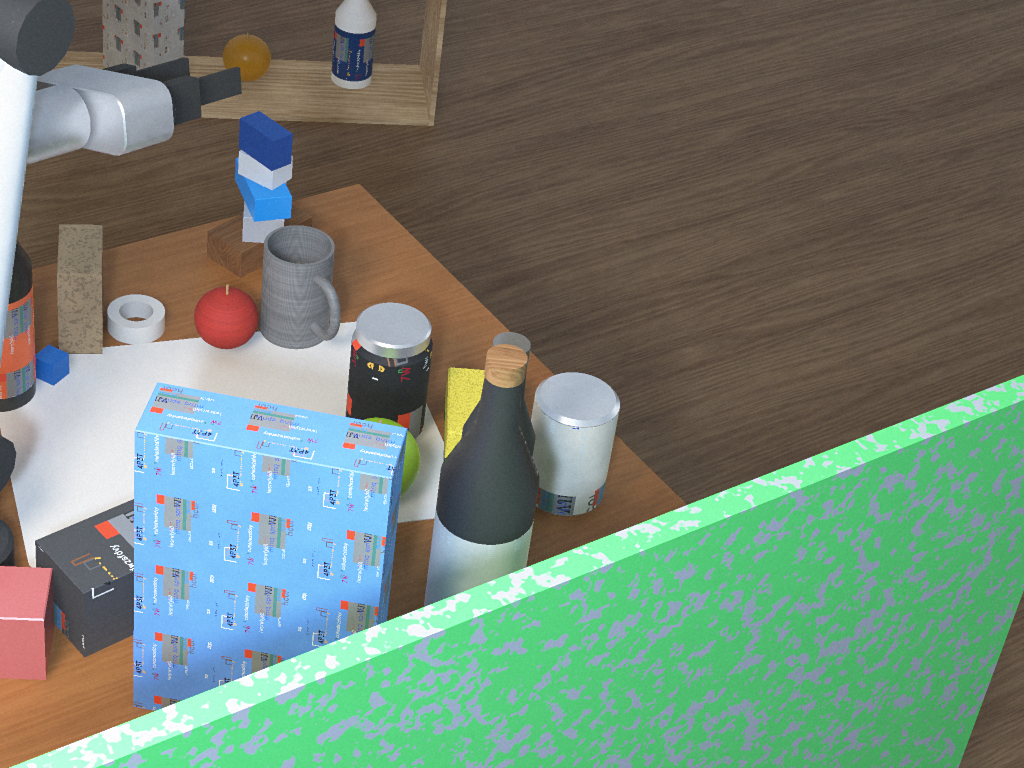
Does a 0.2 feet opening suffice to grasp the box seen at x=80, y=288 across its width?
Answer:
Yes.
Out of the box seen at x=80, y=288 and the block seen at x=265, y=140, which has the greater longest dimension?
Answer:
When the box seen at x=80, y=288 is compared to the block seen at x=265, y=140, the one with the greater longest dimension is the box.
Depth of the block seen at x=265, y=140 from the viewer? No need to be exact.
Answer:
Relative to the camera, the block seen at x=265, y=140 sits at a depth of 7 feet.
